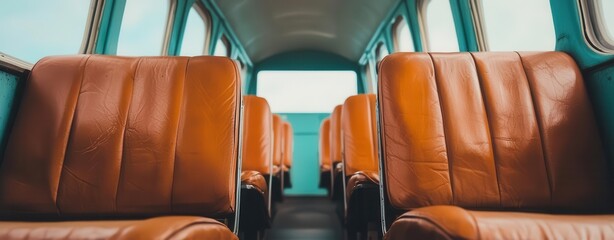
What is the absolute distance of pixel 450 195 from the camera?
3.62 feet

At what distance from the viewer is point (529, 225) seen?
750mm

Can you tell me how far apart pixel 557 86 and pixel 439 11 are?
2004 mm

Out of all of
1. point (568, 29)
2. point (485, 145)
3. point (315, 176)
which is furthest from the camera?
point (315, 176)

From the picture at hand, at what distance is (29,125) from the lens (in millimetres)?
1171

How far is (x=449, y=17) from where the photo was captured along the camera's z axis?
2770 millimetres

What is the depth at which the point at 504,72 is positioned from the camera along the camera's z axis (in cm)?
126

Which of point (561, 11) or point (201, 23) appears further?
point (201, 23)

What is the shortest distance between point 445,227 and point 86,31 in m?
2.29

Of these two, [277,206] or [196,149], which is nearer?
[196,149]

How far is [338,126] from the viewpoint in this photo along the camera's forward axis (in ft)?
10.3

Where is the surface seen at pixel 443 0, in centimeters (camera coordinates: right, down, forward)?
(126, -110, 287)

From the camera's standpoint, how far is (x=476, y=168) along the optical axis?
1.13 meters

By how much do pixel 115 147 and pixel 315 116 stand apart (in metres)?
4.58

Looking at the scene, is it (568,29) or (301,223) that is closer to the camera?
(568,29)

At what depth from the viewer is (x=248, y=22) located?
4.39 meters

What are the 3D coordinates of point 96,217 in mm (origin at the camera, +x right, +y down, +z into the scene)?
(-753, 349, 1110)

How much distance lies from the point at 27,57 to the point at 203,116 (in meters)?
1.05

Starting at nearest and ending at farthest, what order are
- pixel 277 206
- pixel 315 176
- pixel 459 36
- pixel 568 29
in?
pixel 568 29 → pixel 459 36 → pixel 277 206 → pixel 315 176

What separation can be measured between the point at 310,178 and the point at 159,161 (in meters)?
4.69

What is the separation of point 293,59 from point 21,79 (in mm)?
4581

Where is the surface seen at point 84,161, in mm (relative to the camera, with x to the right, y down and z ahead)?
(-821, 153, 1146)

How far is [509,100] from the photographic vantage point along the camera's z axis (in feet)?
3.98
